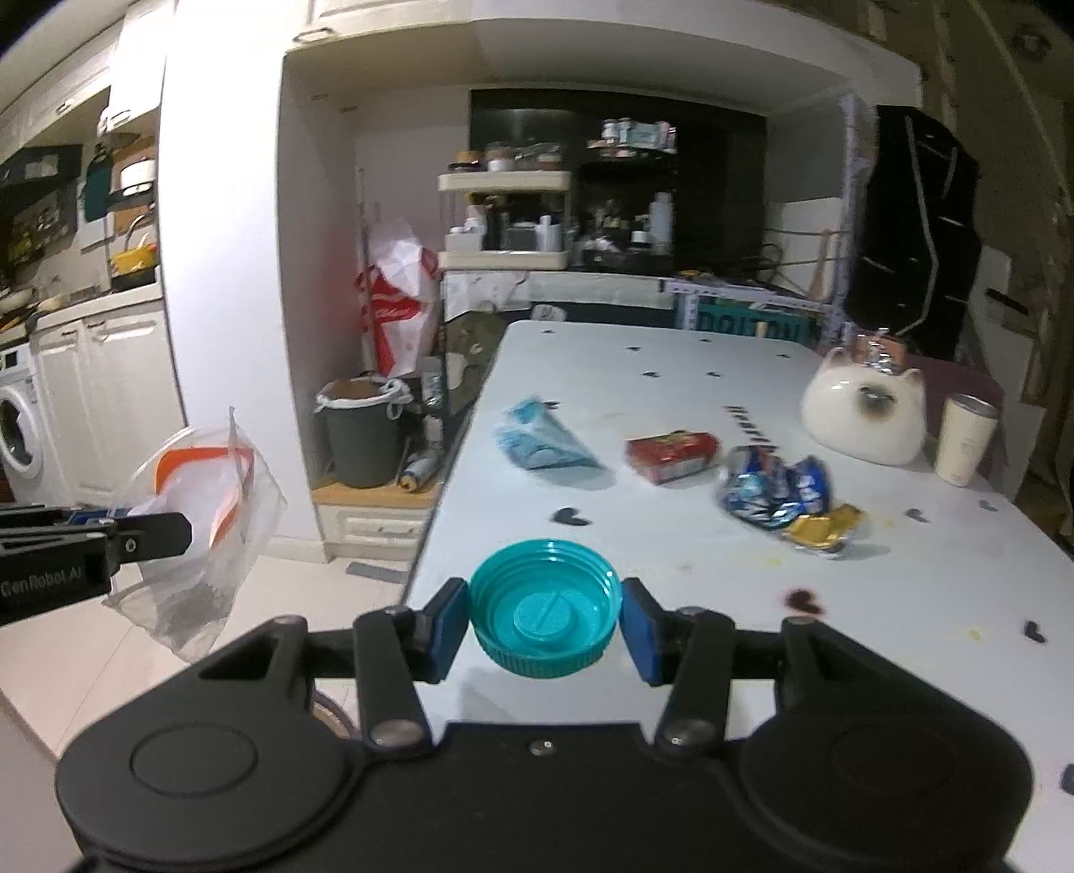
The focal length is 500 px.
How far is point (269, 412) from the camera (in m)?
1.237
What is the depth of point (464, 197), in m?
1.415
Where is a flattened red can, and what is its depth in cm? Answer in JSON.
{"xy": [673, 455], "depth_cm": 46.6}
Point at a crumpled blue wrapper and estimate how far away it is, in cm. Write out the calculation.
Location: (541, 444)
Edges: (524, 469), (567, 429)
Apparent size = sqrt((567 - 524)^2 + (469 - 429)^2) = 59 px
True size: about 5.6 cm
Distance from the camera = focal length * true size / apparent size = 500 * 5.6 / 59 = 47.5 cm
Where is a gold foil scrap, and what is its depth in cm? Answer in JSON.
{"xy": [823, 529], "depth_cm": 35.6}
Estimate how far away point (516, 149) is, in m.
1.090
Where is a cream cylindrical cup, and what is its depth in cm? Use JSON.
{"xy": [965, 440], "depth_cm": 45.0}
